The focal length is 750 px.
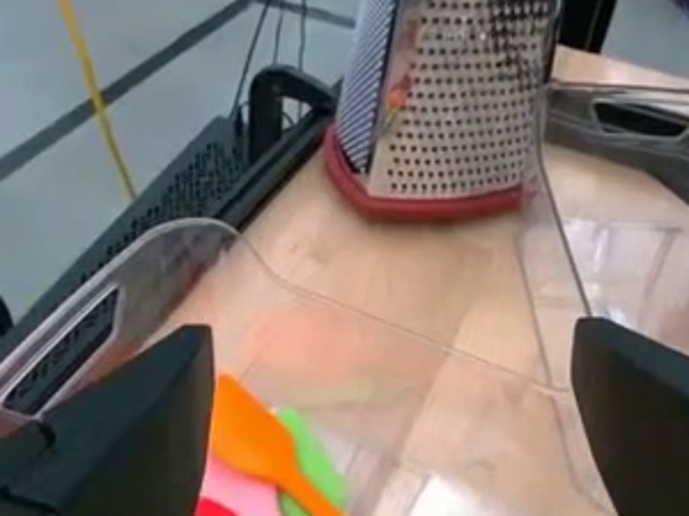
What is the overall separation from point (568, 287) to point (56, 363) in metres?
0.33

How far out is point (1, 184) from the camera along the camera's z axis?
6.340 feet

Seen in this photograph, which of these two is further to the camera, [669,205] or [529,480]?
[669,205]

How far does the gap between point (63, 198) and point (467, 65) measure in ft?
5.42

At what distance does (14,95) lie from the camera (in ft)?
7.42

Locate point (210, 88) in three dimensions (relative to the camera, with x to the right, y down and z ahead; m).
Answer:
(-0.440, -0.556, 2.390)

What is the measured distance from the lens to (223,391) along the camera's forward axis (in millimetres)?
392

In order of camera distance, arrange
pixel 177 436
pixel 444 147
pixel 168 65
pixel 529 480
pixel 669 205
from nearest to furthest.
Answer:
pixel 177 436 → pixel 529 480 → pixel 444 147 → pixel 669 205 → pixel 168 65

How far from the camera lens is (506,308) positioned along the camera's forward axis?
1.558 ft

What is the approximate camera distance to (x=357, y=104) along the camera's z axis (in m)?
0.50

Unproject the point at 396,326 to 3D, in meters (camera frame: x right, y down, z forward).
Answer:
(0.031, 0.041, 0.456)

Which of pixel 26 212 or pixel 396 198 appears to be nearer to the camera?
pixel 396 198

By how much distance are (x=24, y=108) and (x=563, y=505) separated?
2208mm

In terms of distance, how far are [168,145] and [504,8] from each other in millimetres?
1805

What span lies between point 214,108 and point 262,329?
1951 millimetres

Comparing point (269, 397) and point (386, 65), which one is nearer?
point (269, 397)

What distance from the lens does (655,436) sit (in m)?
0.09

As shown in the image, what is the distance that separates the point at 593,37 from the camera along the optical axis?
0.96 m

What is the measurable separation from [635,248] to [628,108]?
15.7 cm

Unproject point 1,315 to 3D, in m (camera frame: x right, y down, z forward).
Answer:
(-0.623, 0.104, 1.330)

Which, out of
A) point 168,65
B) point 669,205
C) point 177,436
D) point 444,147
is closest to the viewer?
point 177,436

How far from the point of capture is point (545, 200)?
55.9 cm

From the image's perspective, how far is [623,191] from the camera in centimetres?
57.4
